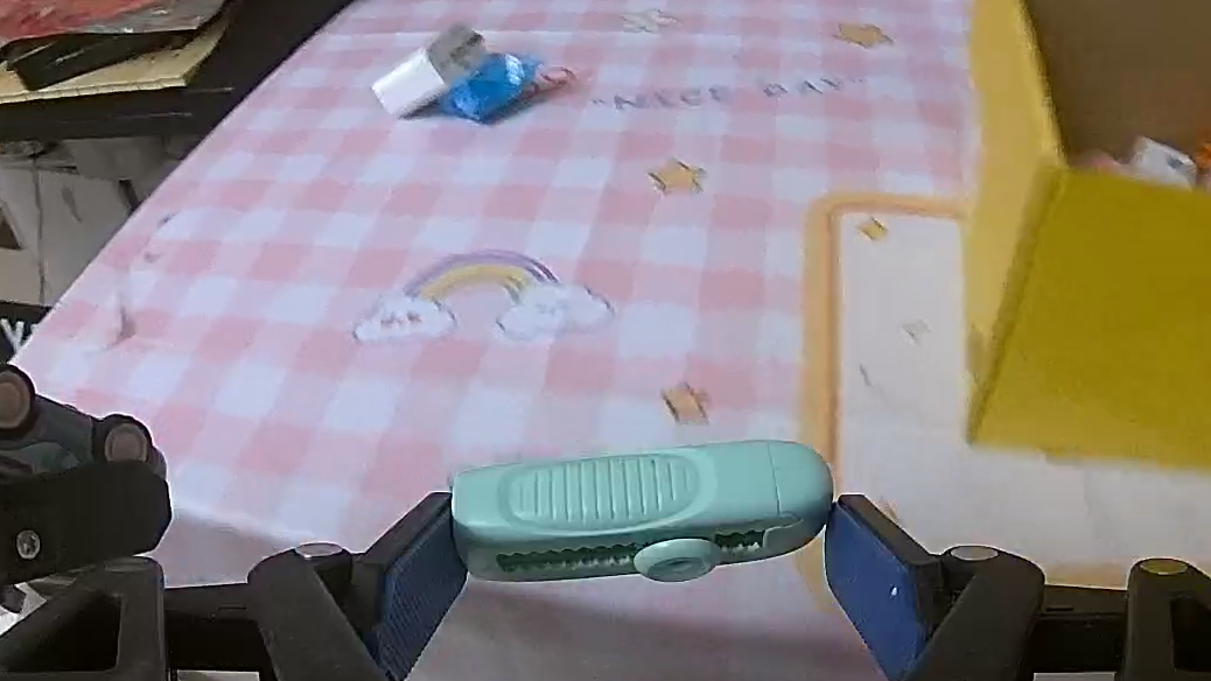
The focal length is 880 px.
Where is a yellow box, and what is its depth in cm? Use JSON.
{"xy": [1182, 327], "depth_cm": 22.7}
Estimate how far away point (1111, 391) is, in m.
0.252
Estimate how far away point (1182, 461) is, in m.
0.263
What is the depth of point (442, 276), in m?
0.369
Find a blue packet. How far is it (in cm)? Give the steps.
Position in the image: (501, 79)
Edge pixels: (456, 116), (530, 58)
Size in pixels = sqrt((530 - 456)**2 + (116 - 58)**2) = 94 px
True size ~ 5.1 cm
Distance = focal length * true size / size in pixels = 880 * 5.1 / 94 = 47.7 cm
